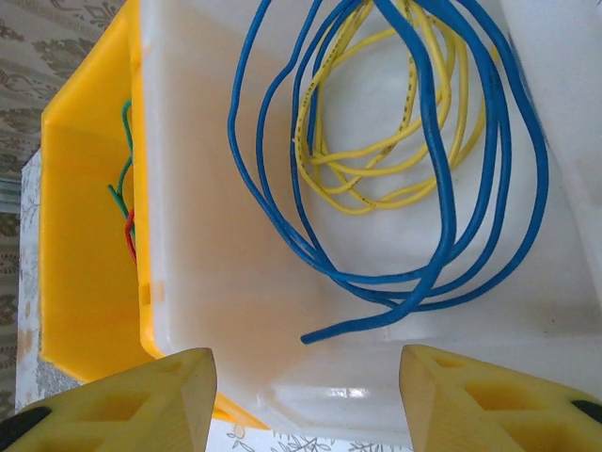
Question: From where the camera is, is the point at (224, 425) the more distant one compared to the point at (181, 78)?
Answer: yes

Question: Please report the distance between the lens and the point at (389, 410). Give it in inches.
Answer: 4.2 inches

Question: Give an estimate of the distance between the point at (309, 193) and the point at (389, 410). Give it in inches.
Answer: 3.9 inches

Question: how much further is the point at (309, 193) than the point at (205, 333) from the cam
Give it in inches.
Answer: 2.3 inches

Question: Please tell me the depth of the point at (308, 56) as seen from the camera. Give it in inches.
Answer: 6.3 inches

